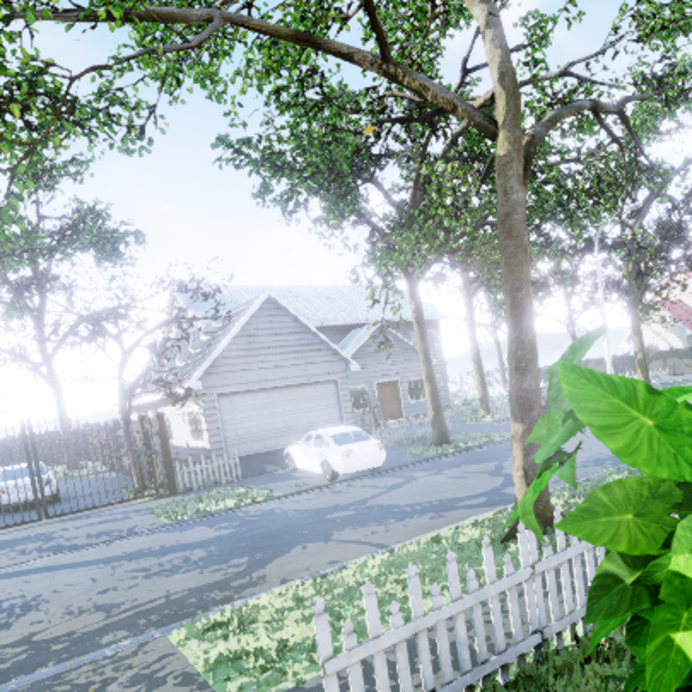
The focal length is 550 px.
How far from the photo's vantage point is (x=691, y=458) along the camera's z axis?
141 cm

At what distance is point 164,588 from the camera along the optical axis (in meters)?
8.61

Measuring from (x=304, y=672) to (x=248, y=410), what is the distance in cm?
1687

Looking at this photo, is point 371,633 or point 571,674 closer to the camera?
point 371,633

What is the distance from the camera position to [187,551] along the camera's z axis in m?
10.8

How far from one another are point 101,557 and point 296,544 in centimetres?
434

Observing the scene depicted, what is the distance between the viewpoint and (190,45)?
8.98 meters

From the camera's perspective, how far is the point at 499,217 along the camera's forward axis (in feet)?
27.1

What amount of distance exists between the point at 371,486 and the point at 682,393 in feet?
41.6

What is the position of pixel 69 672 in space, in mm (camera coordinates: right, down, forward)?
(-3045, 3670, 6175)

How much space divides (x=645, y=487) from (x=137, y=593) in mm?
8887

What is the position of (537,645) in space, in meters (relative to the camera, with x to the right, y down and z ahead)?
(1.63, 2.56, 4.21)

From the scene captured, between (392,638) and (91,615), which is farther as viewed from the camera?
(91,615)

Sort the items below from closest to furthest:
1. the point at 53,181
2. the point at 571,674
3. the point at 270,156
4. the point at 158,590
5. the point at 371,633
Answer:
the point at 371,633 < the point at 571,674 < the point at 158,590 < the point at 270,156 < the point at 53,181

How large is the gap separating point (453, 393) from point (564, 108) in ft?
140

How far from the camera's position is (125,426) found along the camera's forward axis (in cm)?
1949

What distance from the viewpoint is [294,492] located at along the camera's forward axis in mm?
15307

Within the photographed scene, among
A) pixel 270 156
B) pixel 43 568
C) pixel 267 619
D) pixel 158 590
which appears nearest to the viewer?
pixel 267 619

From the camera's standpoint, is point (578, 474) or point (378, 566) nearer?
point (378, 566)

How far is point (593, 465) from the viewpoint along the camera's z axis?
40.6ft

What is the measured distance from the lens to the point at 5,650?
7228mm

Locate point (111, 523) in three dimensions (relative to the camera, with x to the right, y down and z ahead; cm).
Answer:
(-596, 472, 1473)

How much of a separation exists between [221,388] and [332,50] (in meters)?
14.0
